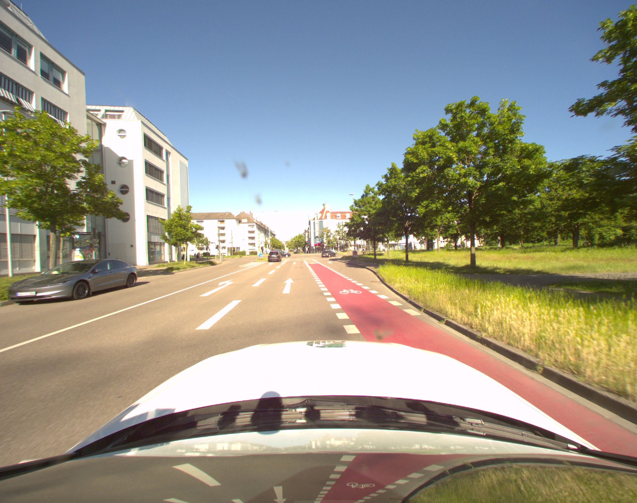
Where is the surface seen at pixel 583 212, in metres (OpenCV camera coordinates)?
(7.69, -1.10, 7.05)

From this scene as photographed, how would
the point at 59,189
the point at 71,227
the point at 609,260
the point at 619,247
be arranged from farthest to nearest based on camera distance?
the point at 619,247 → the point at 71,227 → the point at 609,260 → the point at 59,189

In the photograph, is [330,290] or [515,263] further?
[515,263]

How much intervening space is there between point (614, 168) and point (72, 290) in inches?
671

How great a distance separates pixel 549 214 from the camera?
7.39 m

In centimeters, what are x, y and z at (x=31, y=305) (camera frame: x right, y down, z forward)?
(-1003, 188, 821)

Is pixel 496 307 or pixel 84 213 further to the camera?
pixel 84 213

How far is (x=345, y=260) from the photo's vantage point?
33.1m

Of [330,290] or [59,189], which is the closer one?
[330,290]

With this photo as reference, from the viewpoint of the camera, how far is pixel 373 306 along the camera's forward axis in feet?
21.8

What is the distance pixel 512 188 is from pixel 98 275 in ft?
60.2

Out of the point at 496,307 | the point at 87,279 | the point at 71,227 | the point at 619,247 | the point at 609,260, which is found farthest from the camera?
the point at 619,247

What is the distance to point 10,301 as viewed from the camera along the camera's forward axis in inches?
302

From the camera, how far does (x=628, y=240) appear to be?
19852 mm

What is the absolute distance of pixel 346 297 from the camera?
7984 millimetres

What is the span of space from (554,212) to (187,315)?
11.1 meters

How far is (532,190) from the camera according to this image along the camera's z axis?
11314 mm

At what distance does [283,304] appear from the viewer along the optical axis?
704 cm

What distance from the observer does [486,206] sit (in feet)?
41.9

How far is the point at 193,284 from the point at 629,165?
16.0m

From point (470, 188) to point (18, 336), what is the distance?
16255 mm

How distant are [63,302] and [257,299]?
7.12m

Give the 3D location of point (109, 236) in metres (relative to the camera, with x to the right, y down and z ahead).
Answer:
(-27.06, -1.74, 30.20)
